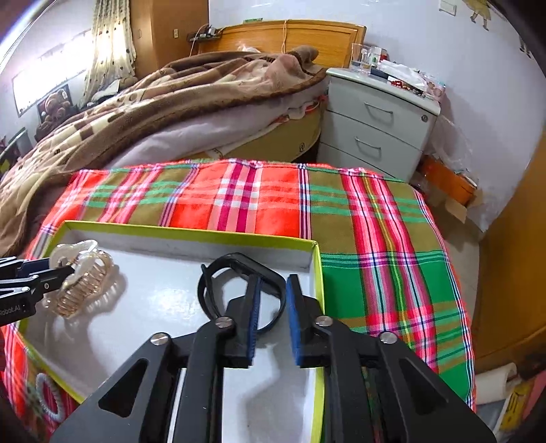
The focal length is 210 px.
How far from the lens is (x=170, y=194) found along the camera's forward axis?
0.681 ft

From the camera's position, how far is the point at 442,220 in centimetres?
76.7

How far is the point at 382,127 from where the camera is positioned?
1.871ft

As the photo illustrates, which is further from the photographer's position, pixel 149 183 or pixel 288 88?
pixel 288 88

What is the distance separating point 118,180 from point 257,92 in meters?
0.451

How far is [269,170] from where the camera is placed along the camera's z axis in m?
0.236

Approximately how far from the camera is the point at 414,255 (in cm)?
17.3

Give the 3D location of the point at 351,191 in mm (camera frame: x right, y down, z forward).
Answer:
(92, -43, 226)

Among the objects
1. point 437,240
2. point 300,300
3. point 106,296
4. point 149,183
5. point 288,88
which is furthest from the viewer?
point 288,88

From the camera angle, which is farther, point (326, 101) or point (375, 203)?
point (326, 101)

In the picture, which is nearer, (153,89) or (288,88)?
(288,88)

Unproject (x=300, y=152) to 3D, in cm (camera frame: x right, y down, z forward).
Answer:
(10.9, -28.8, 75.2)

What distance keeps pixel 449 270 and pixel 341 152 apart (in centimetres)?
67.5

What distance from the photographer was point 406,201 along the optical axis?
22.2cm

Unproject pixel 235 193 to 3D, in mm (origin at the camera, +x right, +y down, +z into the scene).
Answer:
(-36, -36, 209)

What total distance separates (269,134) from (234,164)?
1.408 feet

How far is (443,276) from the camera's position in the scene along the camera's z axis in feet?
0.502

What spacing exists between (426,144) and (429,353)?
669 mm

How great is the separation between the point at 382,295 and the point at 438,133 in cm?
89.9

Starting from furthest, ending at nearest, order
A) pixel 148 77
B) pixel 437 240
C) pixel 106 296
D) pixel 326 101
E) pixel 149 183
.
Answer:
pixel 148 77 > pixel 326 101 > pixel 149 183 > pixel 437 240 > pixel 106 296

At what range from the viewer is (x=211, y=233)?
5.87 inches

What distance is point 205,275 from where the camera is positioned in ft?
0.461

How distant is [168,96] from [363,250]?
22.15 inches
